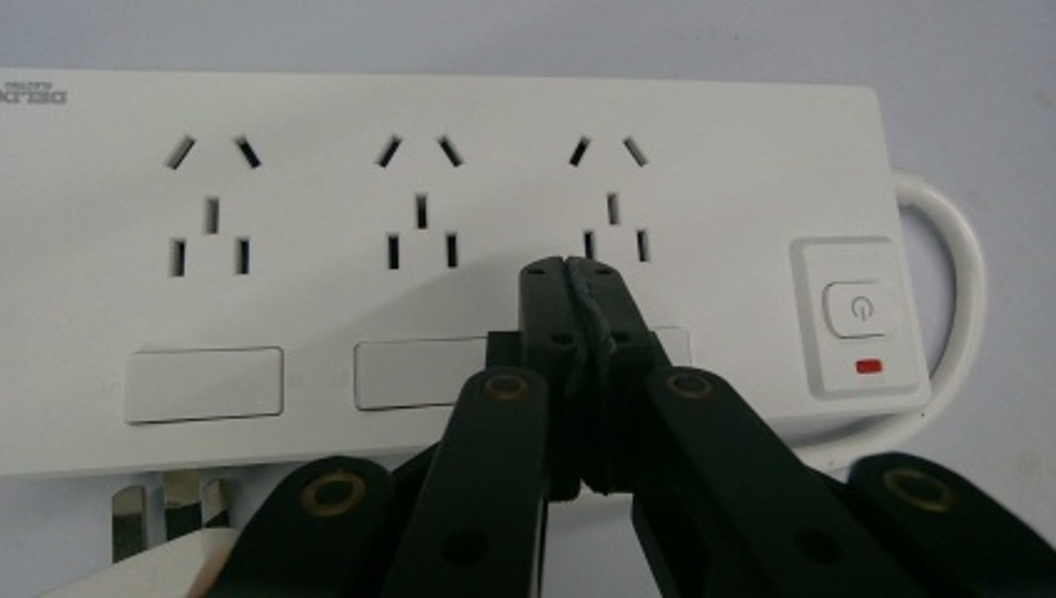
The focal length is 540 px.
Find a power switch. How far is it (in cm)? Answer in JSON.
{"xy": [862, 315], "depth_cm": 12.4}
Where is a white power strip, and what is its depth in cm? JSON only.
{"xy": [272, 230], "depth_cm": 11.4}
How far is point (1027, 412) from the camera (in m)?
0.152
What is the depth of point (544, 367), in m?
0.079
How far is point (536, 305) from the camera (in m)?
0.087
